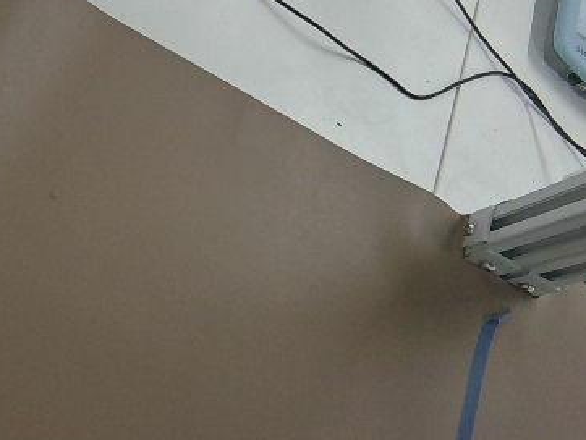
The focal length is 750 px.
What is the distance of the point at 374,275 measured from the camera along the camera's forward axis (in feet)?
1.530

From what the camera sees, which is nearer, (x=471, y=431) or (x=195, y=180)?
(x=195, y=180)

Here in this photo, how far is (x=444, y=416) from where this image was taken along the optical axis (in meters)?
0.462

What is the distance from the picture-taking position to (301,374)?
0.424 metres

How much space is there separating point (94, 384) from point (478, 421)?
236mm

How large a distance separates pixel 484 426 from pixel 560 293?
0.117 m

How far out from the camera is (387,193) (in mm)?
486

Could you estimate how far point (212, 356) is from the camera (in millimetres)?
402

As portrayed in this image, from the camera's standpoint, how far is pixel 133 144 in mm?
412

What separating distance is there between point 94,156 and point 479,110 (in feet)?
1.371

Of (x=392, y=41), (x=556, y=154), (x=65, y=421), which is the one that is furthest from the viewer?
(x=556, y=154)

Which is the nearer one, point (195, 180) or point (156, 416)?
point (156, 416)

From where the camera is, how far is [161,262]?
40.2cm

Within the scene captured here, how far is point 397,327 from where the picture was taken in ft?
1.521

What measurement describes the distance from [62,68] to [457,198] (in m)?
0.376

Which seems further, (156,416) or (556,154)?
(556,154)

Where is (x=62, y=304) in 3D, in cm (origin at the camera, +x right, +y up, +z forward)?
(-11.5, -4.3, 37.0)

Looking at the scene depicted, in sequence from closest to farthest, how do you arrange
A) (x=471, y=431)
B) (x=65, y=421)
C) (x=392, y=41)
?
(x=65, y=421)
(x=471, y=431)
(x=392, y=41)

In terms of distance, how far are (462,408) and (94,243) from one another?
0.241m

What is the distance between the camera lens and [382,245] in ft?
1.558

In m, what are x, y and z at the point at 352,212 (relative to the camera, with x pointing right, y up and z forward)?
(0.036, 0.005, 0.471)

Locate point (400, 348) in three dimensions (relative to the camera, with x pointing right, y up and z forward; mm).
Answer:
(63, -76, 461)

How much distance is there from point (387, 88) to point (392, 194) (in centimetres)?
19.9
